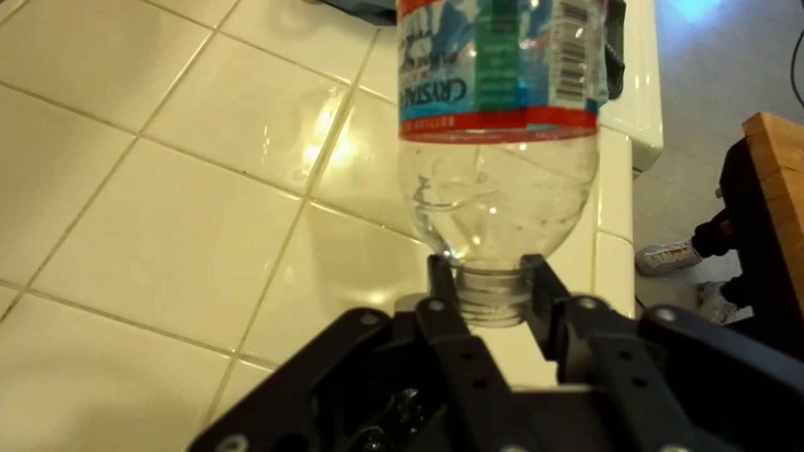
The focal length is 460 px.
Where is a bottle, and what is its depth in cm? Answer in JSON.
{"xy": [500, 55], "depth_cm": 12.8}
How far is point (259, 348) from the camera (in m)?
0.26
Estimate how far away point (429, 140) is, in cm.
14.1
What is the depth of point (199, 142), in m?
0.31
